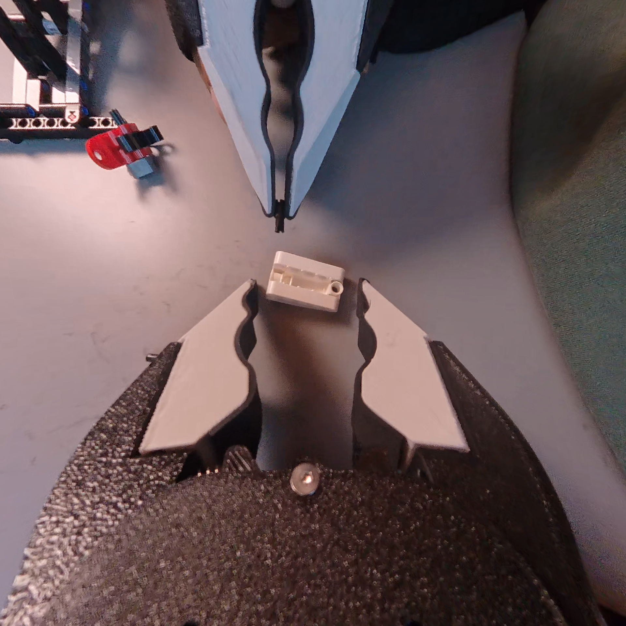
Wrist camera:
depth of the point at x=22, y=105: 15.4 cm
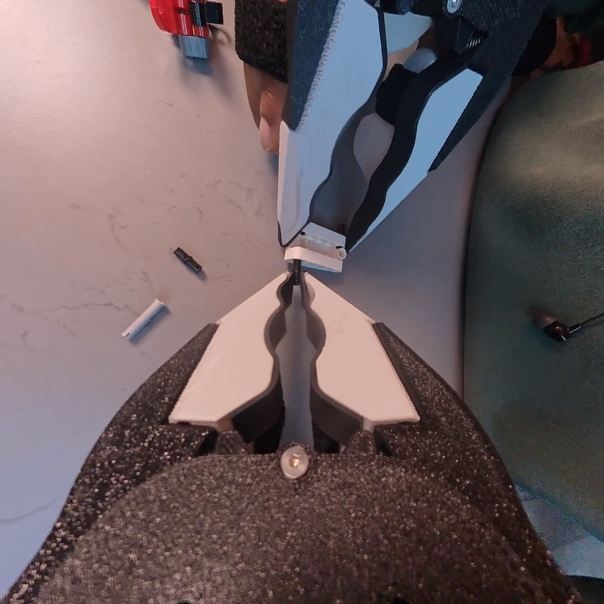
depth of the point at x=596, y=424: 15.6 cm
